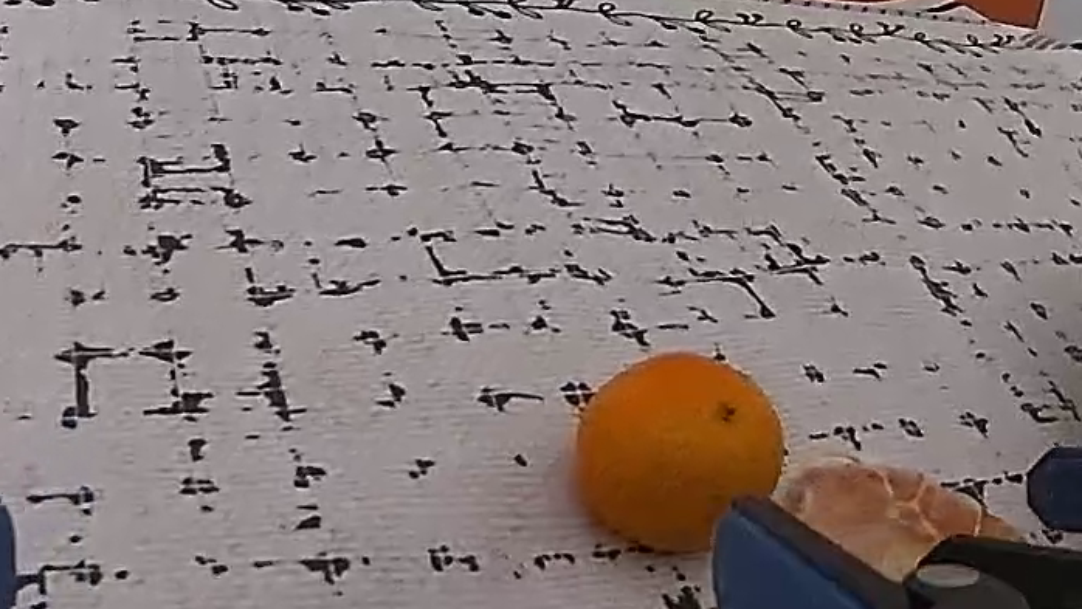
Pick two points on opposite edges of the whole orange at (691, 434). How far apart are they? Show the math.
Actual span ≈ 4.1 cm
Opposite edges: (593, 518), (753, 382)
Apparent span = √((753 - 593)² + (518 - 382)²) = 210 px
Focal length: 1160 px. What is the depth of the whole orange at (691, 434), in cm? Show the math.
Depth = focal length · actual span / apparent span = 1160 · 4.1 / 210 = 22.6 cm
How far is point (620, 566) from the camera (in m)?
0.221
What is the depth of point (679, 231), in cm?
32.2
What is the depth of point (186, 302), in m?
0.265
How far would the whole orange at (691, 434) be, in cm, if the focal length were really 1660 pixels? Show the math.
Depth = focal length · actual span / apparent span = 1660 · 4.1 / 210 = 32.4 cm
